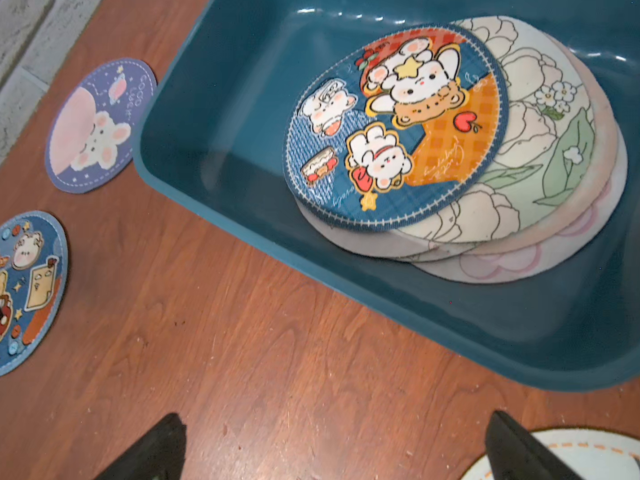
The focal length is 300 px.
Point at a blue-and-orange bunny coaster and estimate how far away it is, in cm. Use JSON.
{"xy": [393, 126], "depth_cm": 23.5}
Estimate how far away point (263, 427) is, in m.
0.231
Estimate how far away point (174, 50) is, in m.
0.366
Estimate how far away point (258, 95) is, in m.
0.304
